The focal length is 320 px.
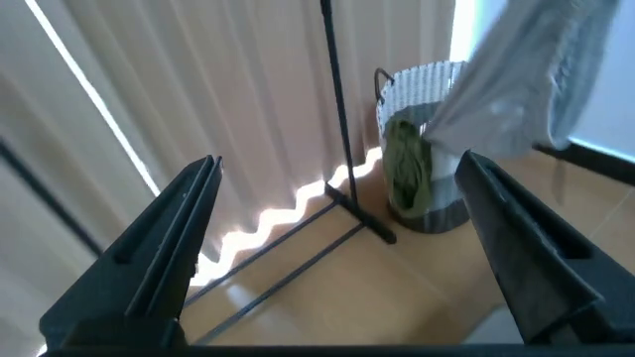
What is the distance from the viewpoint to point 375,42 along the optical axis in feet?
4.005

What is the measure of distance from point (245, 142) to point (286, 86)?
232mm

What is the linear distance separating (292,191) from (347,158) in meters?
0.316

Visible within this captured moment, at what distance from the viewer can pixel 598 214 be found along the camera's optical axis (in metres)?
1.089

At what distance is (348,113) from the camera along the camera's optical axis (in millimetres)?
1300

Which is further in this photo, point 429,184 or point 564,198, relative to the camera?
point 564,198

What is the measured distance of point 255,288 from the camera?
1130mm

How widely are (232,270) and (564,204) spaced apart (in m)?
1.211

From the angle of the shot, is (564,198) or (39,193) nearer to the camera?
(39,193)

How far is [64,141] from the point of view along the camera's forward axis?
0.810 meters

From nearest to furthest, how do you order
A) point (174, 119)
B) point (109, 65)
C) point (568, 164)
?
1. point (109, 65)
2. point (174, 119)
3. point (568, 164)

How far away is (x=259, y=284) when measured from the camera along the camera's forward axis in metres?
1.137

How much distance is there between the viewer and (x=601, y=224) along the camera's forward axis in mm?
1057

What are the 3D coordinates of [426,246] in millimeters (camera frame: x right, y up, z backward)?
(388, -239, -1130)

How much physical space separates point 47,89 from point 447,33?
1.463 m

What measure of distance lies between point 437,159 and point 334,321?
1.877ft

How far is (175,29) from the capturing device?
2.719 ft

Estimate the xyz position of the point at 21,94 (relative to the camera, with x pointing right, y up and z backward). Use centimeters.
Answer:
(-65.1, 18.4, -72.3)

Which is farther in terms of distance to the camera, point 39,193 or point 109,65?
point 109,65

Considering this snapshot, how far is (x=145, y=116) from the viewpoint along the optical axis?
0.898m

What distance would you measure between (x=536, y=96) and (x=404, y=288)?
2.426 ft

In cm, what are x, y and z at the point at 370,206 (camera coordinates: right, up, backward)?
(22.5, -11.7, -131.2)

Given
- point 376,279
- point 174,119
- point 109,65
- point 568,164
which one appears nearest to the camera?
point 109,65
